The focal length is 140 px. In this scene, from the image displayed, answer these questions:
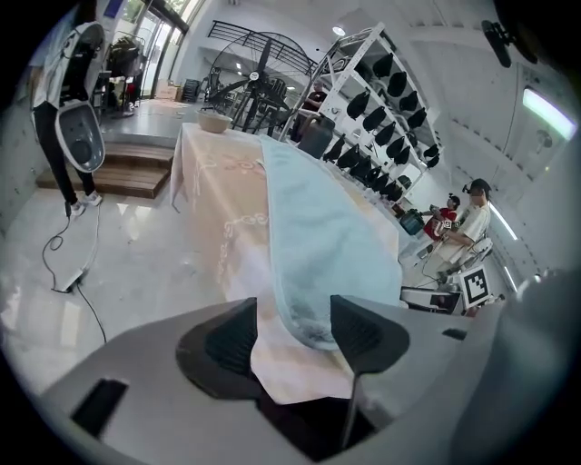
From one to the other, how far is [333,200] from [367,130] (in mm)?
1158

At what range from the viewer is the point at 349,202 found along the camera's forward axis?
38.4cm

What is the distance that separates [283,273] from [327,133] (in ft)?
2.312

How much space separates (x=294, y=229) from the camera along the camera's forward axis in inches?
7.11

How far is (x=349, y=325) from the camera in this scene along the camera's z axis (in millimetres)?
67

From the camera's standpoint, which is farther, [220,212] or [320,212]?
[320,212]

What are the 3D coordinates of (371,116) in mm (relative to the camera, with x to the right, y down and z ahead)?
(669, -954, 854)

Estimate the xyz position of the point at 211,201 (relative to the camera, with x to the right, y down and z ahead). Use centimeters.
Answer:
(-11.6, -4.2, 17.9)

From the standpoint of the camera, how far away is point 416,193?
3.704 metres

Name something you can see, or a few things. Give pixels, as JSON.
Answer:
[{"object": "big round fan", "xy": [261, 66]}, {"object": "low wooden platform", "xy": [119, 172]}, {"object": "white rack", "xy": [381, 92]}]

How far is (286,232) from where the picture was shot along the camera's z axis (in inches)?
6.66

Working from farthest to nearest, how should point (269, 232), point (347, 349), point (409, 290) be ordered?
point (409, 290)
point (269, 232)
point (347, 349)

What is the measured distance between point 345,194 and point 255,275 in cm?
40.6

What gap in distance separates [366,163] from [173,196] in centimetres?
155.2

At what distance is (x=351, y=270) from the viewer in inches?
7.06

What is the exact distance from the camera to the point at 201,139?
267mm

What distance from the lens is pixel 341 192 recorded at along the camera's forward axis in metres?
0.433

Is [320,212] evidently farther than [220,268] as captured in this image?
Yes
